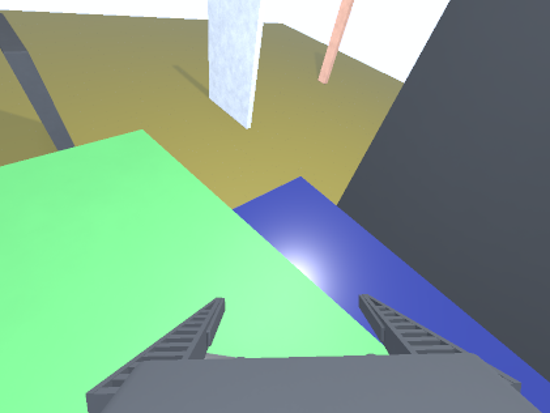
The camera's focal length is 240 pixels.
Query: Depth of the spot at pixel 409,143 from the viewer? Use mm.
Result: About 516mm.
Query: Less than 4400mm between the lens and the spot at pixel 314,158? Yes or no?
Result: Yes.
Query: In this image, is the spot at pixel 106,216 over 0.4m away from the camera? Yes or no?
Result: No.
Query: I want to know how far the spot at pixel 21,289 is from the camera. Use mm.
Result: About 222mm.
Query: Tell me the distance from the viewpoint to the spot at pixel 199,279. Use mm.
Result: About 257mm.
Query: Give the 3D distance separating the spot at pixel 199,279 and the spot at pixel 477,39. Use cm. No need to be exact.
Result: About 55cm.
